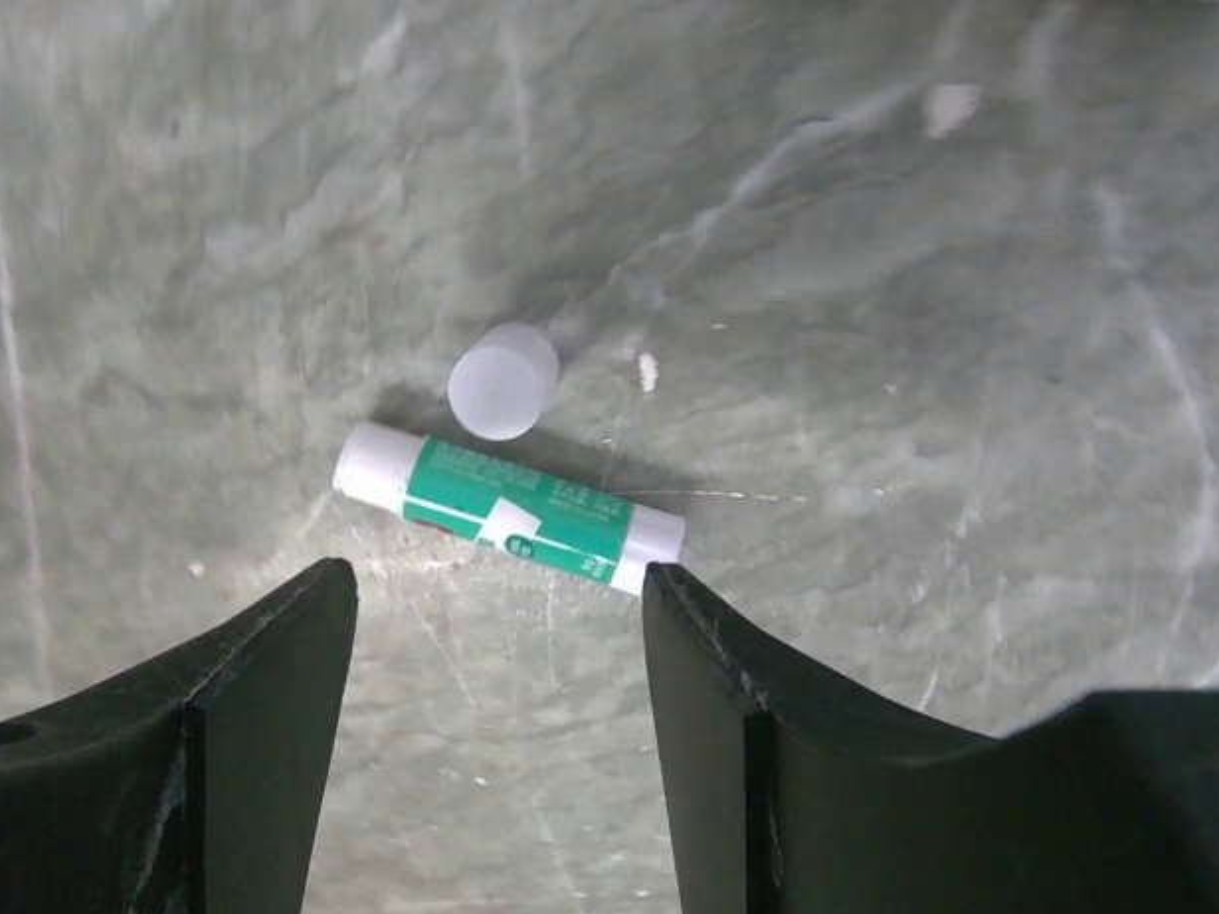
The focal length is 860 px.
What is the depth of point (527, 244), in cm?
18.0
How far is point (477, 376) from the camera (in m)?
0.171
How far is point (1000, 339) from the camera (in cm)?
17.1
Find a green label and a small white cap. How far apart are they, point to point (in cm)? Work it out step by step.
Green label: at (477, 495), depth ≈ 18.3 cm
Small white cap: at (378, 450), depth ≈ 18.9 cm
Gap across the image ≈ 2.4 cm
Depth gap = 18.9 - 18.3 = 0.6 cm
Straight-line distance = sqrt(gap across the image^2 + depth gap^2) = sqrt(2.4^2 + 0.6^2) = 2.5 cm
